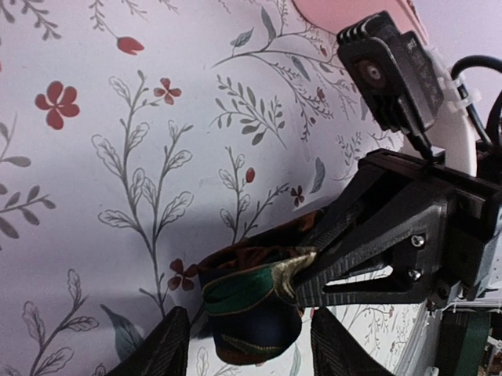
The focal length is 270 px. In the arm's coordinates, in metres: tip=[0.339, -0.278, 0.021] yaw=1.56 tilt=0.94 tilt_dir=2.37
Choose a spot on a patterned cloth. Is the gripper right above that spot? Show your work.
Patterned cloth: at (171, 128)
Spot straight below the gripper: (249, 319)
Offset right in the image ≈ -0.026 m
Offset up in the image ≈ 0.076 m
Image right, in the arm's axes = (cos(yaw), sin(yaw)) = (cos(1.56), sin(1.56)) = (0.011, 1.000)
Image up, in the arm's axes = (-sin(yaw), cos(yaw)) = (-1.000, 0.011)
Move = offset right * image right + offset up * image up = -0.026 * (0.011, 1.000) + 0.076 * (-1.000, 0.011) = (-0.076, -0.025) m
Target = tip + move = (0.339, -0.278) + (-0.076, -0.025) = (0.263, -0.303) m
Length of the move = sqrt((-0.076)^2 + (-0.025)^2) = 0.080 m
Lined up (within 0.02 m)? 0.080 >= 0.02, so no
